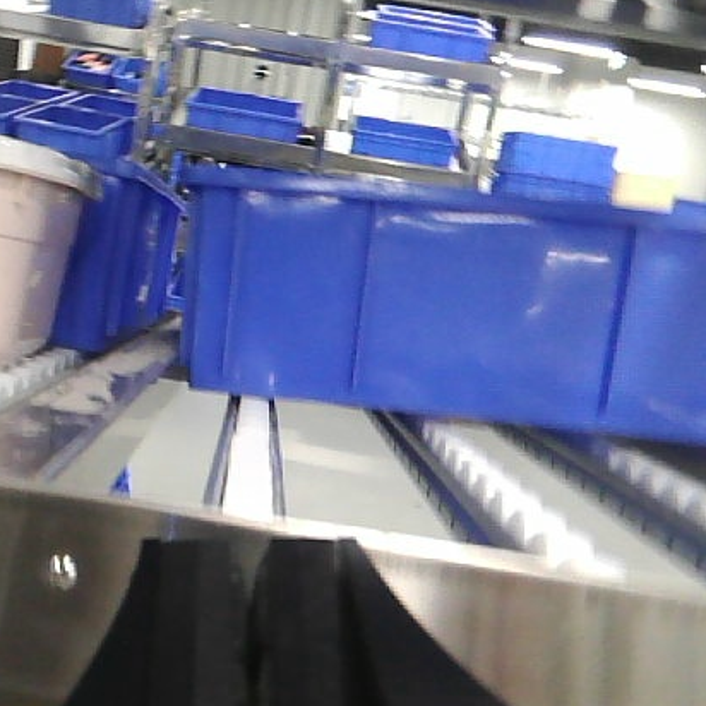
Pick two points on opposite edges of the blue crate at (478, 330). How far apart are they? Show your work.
True span ~ 16.1 cm
Edges: (471, 417), (490, 196)
Span in pixels = sqrt((490 - 471)**2 + (417 - 196)**2) = 222 px
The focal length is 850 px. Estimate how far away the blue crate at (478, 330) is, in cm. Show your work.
Depth = focal length * true span / span in pixels = 850 * 16.1 / 222 = 61.6 cm
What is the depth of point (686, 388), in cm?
62.0
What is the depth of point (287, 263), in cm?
61.6
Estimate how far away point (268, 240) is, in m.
0.612
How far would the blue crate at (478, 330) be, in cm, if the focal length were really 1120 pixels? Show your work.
Depth = focal length * true span / span in pixels = 1120 * 16.1 / 222 = 81.2 cm
